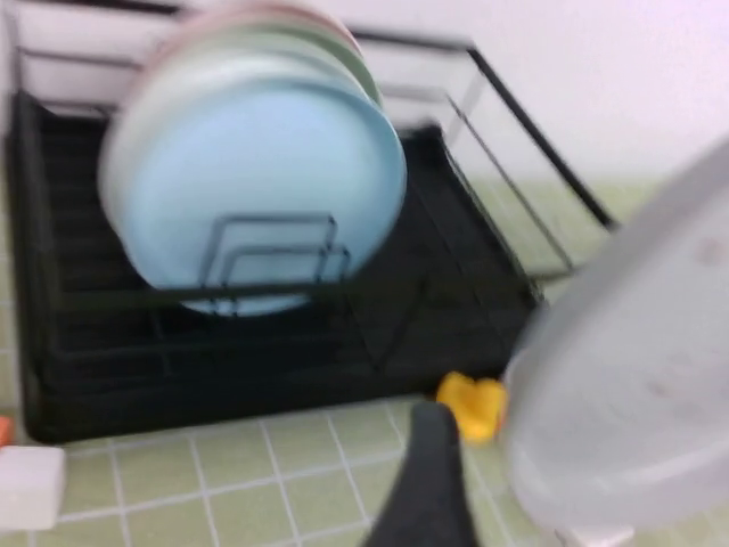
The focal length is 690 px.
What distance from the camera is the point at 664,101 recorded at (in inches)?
32.00

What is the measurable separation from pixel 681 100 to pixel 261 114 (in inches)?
23.71

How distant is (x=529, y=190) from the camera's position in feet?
2.611

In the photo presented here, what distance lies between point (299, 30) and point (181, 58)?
85 mm

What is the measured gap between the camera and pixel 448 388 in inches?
20.38

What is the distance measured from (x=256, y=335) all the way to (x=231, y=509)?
12.1cm

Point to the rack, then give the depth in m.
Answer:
(457, 262), 0.656 m

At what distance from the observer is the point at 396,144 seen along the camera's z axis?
48.3 cm

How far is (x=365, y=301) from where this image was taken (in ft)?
1.811

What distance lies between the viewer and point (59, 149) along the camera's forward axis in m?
0.567

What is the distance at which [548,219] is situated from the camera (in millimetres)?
785

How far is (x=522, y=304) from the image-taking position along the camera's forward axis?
0.629 meters

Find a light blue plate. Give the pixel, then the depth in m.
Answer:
[262, 172], 0.451 m

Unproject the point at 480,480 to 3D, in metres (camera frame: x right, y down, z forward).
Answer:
(0.086, 0.142, 0.497)

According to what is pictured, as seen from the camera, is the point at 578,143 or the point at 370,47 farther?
the point at 578,143

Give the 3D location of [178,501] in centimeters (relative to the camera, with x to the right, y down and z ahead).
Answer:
(-10.9, 13.1, 41.4)

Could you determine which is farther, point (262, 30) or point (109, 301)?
point (262, 30)

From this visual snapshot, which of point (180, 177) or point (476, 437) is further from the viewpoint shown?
point (476, 437)

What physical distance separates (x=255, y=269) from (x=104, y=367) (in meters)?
0.122
